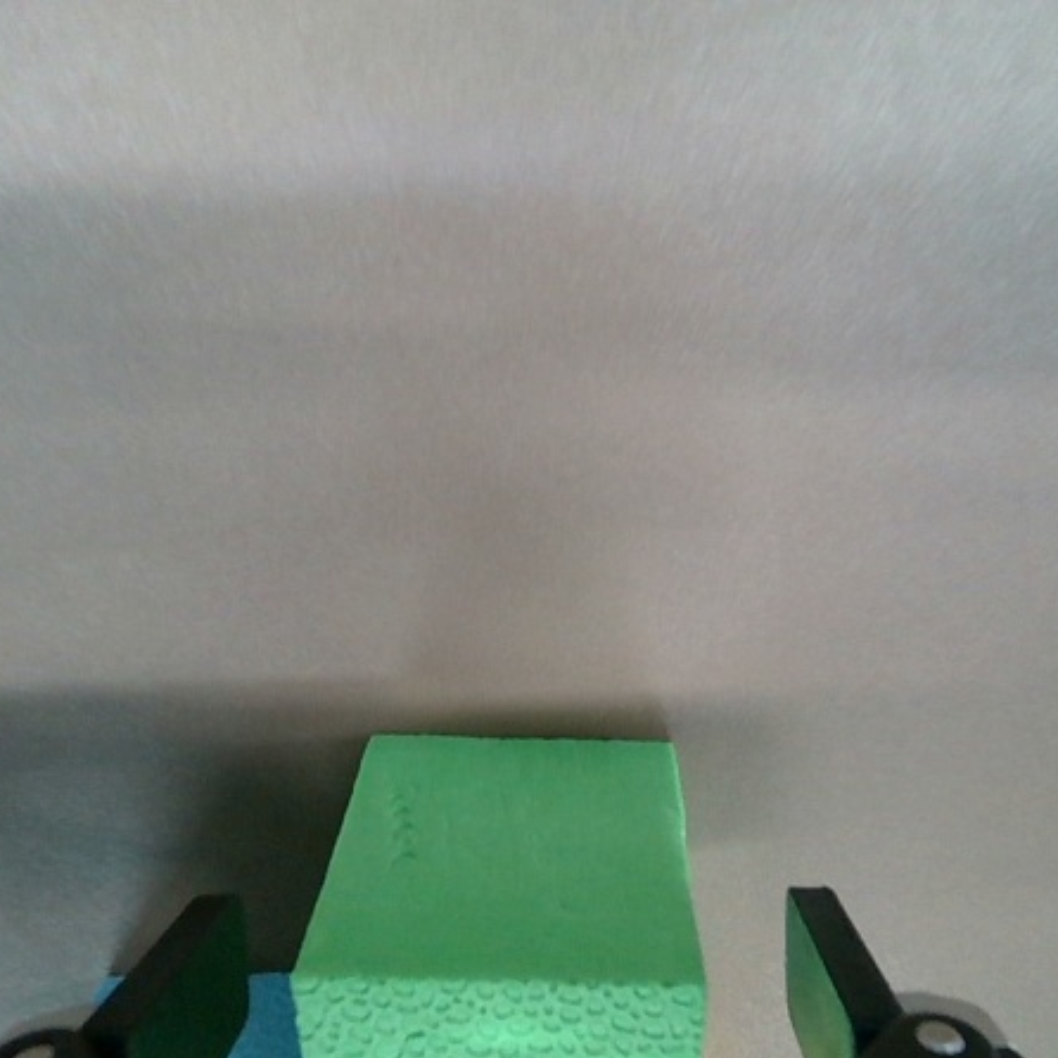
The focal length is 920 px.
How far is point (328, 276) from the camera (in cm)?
14.6
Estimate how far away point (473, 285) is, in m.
0.147
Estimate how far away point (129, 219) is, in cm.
14.3
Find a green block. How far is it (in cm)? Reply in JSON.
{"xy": [501, 971], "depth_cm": 12.3}
